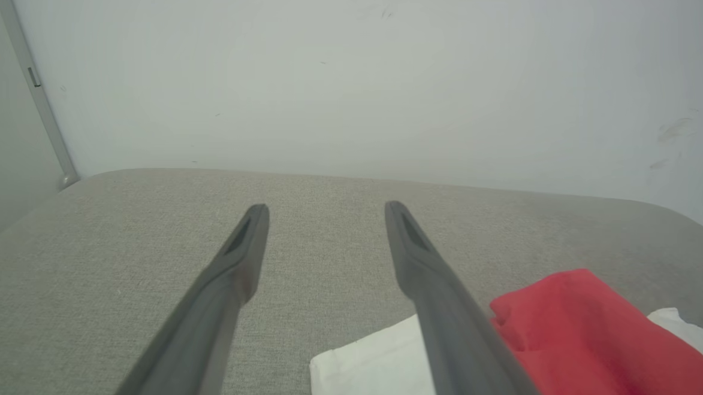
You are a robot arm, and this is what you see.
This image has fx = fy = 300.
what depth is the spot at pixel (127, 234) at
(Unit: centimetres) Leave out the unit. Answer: 31.7
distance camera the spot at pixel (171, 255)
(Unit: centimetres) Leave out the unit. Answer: 29.6
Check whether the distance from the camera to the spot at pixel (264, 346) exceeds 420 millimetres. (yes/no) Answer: no
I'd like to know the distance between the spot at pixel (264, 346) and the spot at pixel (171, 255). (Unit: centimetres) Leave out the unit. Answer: 14.6
